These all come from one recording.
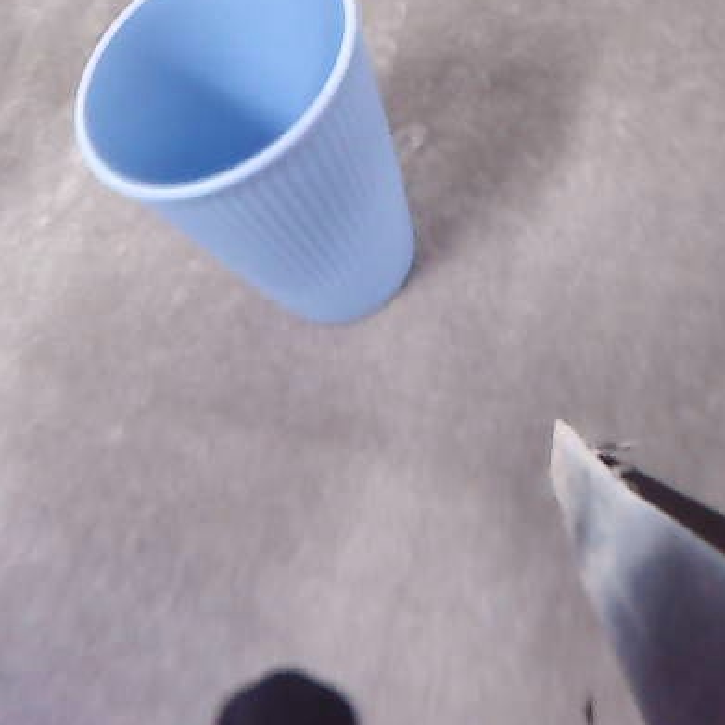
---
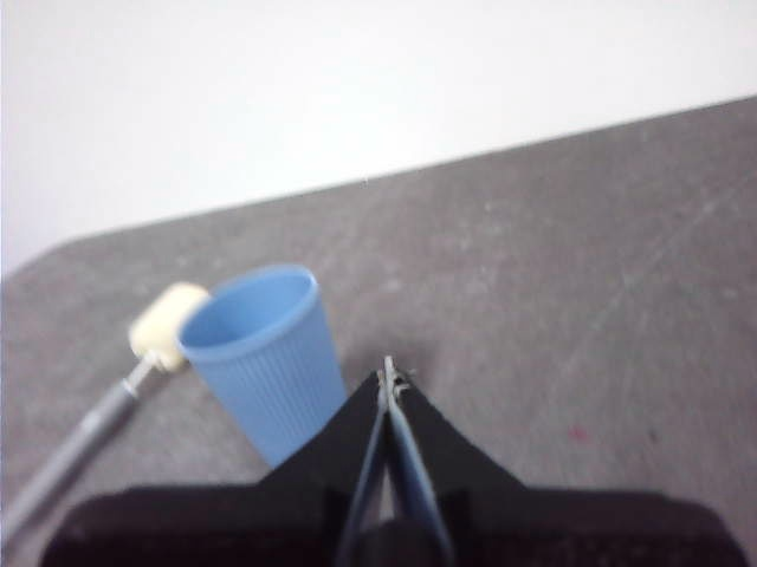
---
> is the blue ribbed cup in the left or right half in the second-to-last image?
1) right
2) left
2
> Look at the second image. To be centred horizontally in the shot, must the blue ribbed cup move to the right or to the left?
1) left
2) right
2
